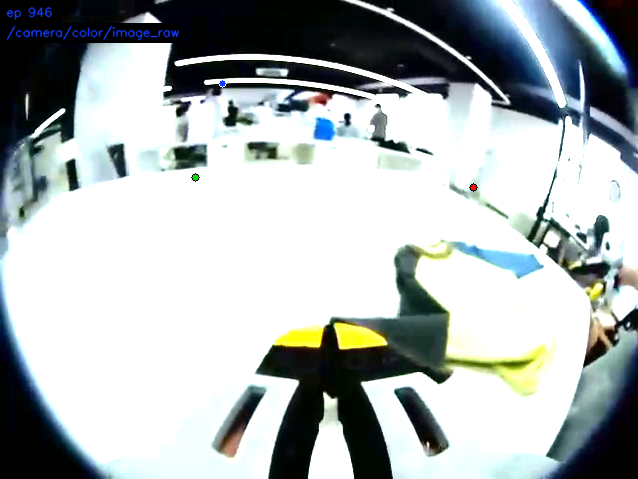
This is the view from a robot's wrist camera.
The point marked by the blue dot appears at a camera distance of 4.5 m.
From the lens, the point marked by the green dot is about 0.7 m away.
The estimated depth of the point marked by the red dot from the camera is 3.2 m.
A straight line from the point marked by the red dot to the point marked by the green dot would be 4.1 m long.
